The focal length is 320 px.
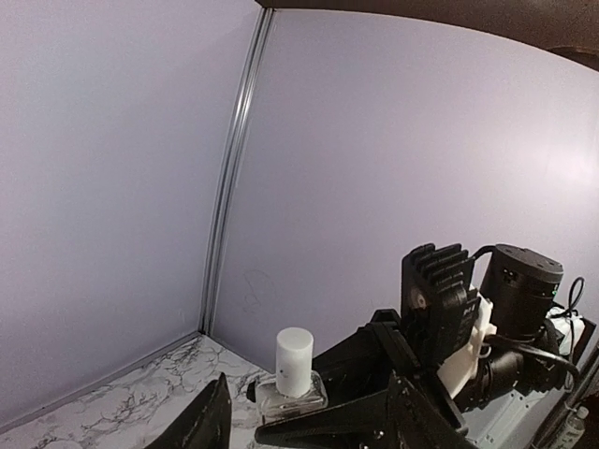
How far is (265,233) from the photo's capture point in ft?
2.625

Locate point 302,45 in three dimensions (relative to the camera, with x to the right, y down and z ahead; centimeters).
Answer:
(-0.7, -45.7, 69.1)

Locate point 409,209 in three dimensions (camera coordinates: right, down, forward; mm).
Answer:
(218, -45, 638)

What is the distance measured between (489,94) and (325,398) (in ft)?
2.113

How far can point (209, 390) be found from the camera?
8.2cm

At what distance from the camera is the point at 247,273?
0.839 meters

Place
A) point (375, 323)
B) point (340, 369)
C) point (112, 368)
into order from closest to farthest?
1. point (340, 369)
2. point (375, 323)
3. point (112, 368)

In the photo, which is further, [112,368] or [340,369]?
[112,368]

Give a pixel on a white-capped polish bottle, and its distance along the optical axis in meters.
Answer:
(292, 374), 0.128 meters

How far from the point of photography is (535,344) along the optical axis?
0.186 metres

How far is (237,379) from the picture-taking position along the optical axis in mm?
728

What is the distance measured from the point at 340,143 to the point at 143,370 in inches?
28.25

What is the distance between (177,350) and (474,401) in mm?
779

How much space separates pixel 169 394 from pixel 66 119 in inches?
23.79

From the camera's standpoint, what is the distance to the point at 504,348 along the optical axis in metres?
0.182

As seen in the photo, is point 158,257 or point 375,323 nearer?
point 375,323

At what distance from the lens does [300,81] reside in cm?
70.6

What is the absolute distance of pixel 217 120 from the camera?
73.3cm
